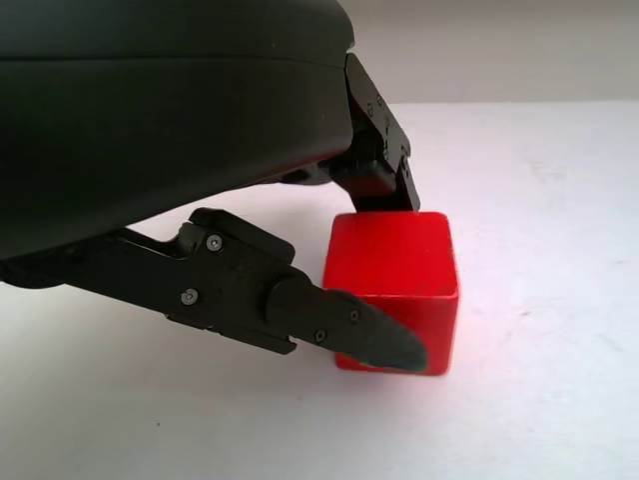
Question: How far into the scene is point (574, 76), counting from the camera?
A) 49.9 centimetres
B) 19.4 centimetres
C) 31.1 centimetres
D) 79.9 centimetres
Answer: C)

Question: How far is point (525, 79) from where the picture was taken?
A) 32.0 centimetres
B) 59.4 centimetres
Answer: A)

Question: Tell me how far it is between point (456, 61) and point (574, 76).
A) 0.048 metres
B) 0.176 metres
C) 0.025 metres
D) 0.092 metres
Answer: D)

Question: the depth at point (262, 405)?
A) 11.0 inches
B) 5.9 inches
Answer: B)

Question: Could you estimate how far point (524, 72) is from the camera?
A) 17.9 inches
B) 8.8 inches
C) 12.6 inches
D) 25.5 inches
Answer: C)

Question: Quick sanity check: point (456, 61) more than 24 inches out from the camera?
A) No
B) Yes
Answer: A)

